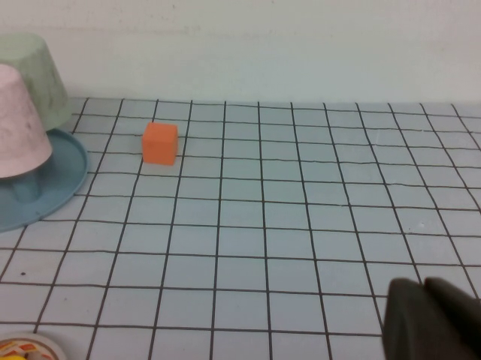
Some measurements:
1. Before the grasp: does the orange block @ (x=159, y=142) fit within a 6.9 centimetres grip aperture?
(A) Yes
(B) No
A
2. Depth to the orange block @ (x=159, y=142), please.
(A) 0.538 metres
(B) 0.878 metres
A
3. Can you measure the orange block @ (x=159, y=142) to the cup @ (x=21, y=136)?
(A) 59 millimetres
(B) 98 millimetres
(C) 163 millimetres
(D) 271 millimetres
C
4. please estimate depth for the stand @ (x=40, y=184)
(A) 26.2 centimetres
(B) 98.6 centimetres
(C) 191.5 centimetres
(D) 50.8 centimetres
D
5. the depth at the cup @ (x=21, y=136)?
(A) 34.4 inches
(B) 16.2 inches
B
